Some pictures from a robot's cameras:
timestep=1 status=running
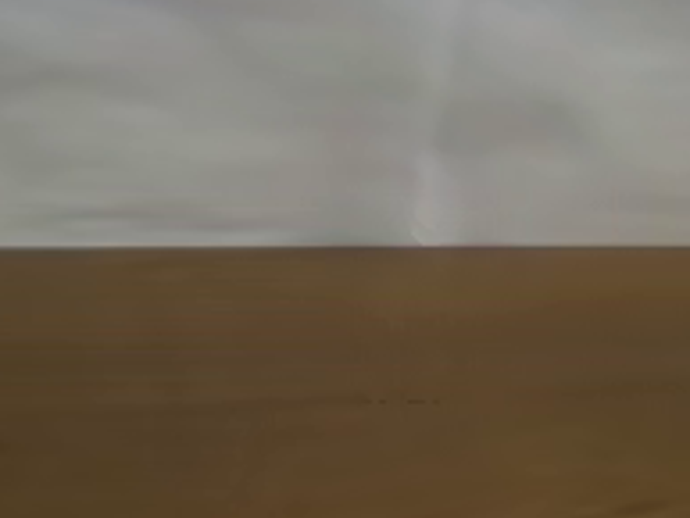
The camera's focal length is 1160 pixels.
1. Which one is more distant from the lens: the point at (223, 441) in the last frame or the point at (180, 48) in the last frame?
the point at (180, 48) in the last frame
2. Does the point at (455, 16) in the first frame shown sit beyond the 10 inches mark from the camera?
yes
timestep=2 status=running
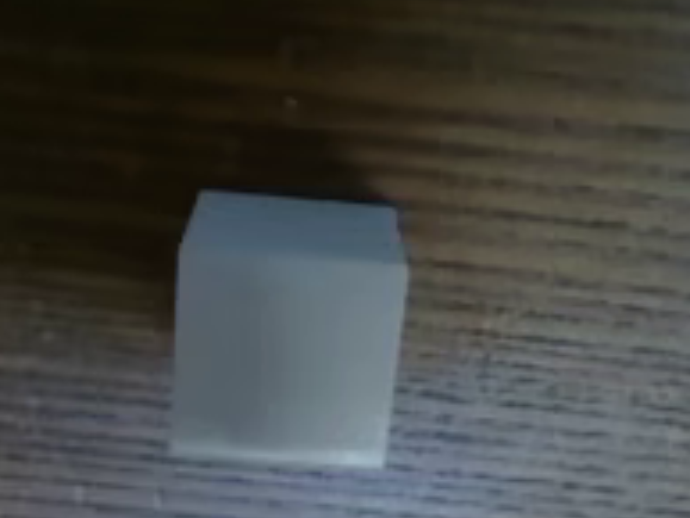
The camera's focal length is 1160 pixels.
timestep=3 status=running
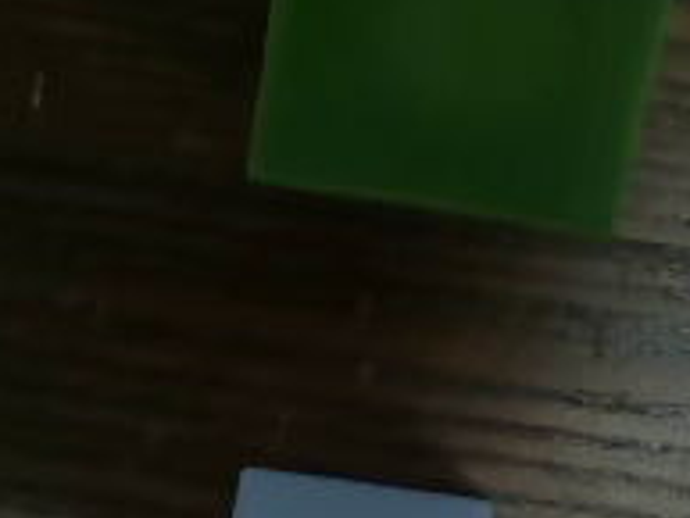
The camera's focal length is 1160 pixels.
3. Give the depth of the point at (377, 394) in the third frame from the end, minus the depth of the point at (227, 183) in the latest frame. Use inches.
16.5 inches
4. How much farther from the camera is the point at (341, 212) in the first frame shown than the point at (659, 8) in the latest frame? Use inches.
23.7 inches
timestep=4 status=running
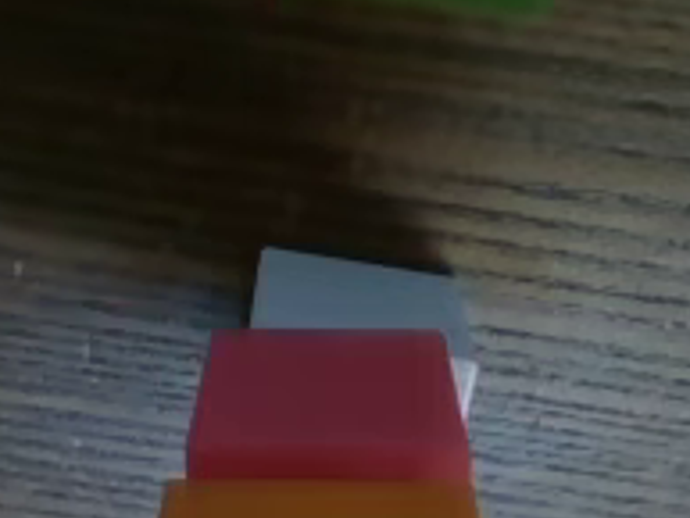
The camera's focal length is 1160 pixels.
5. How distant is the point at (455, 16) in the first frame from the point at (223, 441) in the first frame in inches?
approximately 11.4 inches
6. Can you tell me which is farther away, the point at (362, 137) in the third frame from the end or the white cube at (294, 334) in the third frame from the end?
the point at (362, 137) in the third frame from the end
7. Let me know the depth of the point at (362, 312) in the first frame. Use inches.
approximately 23.9 inches
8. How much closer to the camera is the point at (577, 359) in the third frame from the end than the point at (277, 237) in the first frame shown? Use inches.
20.1 inches
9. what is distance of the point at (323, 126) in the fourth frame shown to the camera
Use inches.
approximately 5.8 inches
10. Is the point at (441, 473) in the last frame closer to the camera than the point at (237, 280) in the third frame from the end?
yes
